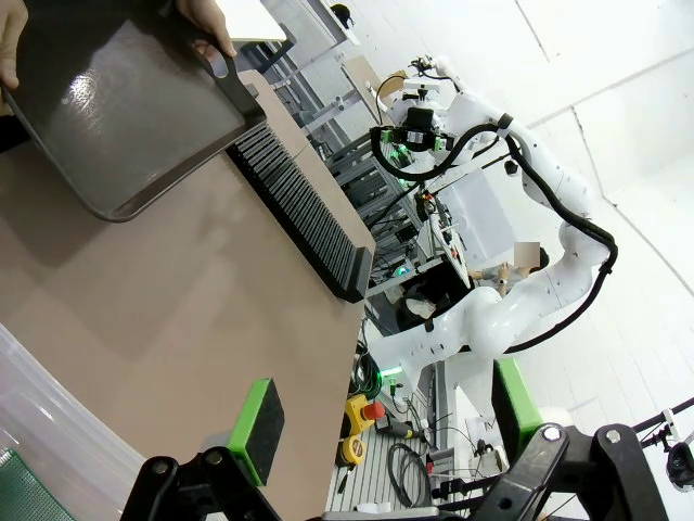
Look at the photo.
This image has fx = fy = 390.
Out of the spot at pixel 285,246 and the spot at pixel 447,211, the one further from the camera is the spot at pixel 447,211.
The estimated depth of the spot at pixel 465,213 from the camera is 2.60m.
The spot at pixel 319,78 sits 3.47m from the camera.
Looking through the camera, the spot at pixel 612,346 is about 2.72m away.
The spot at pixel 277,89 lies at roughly 3.49m from the camera.
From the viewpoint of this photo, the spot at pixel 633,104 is 3.18m away.
